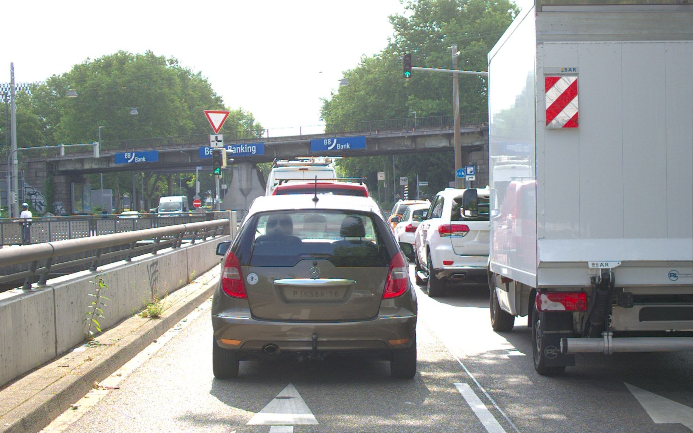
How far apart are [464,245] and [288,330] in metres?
9.50

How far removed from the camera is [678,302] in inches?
464

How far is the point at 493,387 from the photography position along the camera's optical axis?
10.3m

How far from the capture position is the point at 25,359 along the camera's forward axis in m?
9.60

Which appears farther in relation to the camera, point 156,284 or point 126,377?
point 156,284

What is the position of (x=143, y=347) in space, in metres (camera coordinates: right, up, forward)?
(-1.98, -1.33, 12.18)

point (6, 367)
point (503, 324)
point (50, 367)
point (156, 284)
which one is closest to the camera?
point (6, 367)

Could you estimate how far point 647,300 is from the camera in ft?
38.7

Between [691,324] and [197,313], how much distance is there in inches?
324

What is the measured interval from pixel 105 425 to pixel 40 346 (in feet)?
6.43

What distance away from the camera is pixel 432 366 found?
11.5 metres

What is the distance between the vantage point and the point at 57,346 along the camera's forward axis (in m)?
10.7

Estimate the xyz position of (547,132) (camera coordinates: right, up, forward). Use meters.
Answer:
(1.59, 0.62, 9.67)

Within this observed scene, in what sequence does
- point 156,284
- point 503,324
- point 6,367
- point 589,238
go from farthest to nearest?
point 156,284, point 503,324, point 589,238, point 6,367

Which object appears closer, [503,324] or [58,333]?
[58,333]

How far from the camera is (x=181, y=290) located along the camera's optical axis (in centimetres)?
1874

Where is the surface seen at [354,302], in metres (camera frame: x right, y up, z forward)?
(0.09, -0.73, 10.10)

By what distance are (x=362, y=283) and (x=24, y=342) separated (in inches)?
107

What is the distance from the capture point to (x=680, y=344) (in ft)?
32.3

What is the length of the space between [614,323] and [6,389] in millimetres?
4718

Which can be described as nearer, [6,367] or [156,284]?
[6,367]

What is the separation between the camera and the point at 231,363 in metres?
10.4

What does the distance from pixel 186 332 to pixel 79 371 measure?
14.5ft
